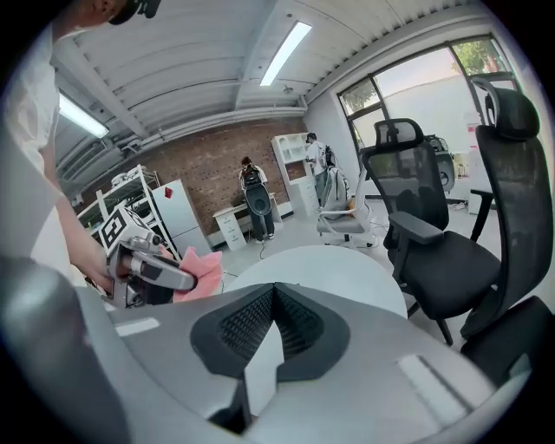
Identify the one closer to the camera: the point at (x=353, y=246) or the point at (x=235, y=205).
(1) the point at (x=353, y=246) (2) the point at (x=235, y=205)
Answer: (1)
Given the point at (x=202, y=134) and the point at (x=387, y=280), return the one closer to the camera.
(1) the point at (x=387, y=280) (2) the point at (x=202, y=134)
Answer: (1)
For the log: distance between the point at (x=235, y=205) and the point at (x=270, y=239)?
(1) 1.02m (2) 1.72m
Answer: (1)
